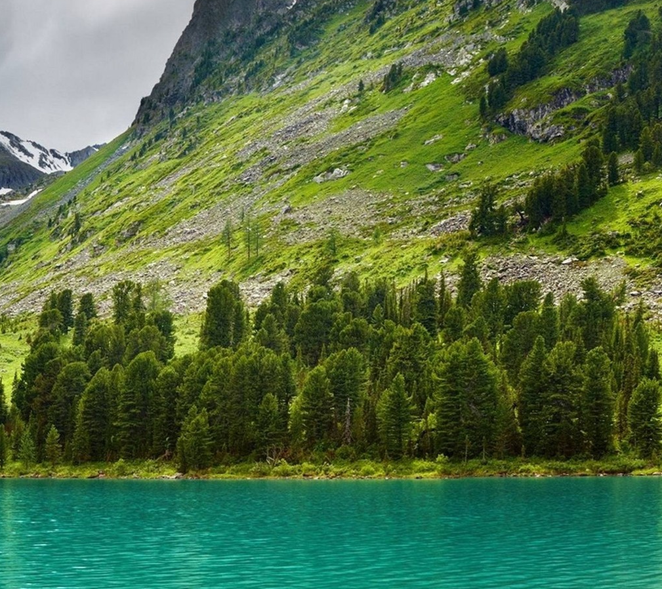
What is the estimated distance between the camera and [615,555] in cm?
5156

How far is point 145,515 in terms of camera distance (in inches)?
3223

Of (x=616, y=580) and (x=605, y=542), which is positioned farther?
(x=605, y=542)

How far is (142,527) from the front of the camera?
73180 mm

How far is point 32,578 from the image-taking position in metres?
51.7

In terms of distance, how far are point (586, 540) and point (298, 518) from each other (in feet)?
93.9

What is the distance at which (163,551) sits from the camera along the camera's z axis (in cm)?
5995

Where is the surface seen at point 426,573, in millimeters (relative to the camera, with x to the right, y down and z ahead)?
(5657, 16414, 47782)

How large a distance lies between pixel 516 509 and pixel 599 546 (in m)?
22.3

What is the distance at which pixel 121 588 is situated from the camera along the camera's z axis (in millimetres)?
47442

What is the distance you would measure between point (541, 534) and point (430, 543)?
917 centimetres

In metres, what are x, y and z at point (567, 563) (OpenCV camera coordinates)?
(14.65, 16.68, 49.55)

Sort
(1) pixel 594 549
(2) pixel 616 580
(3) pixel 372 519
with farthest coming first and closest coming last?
(3) pixel 372 519, (1) pixel 594 549, (2) pixel 616 580

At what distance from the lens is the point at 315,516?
77.6 meters

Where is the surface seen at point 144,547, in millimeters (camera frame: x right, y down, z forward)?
(-13592, 18654, 61921)

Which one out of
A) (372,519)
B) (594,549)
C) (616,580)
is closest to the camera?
(616,580)

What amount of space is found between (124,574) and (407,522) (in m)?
27.3

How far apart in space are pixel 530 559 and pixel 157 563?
24.4 metres

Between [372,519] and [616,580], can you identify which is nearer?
[616,580]

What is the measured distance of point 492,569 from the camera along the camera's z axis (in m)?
48.3

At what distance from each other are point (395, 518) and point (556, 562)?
25432mm

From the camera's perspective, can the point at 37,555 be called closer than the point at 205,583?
No

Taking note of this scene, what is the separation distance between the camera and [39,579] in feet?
168
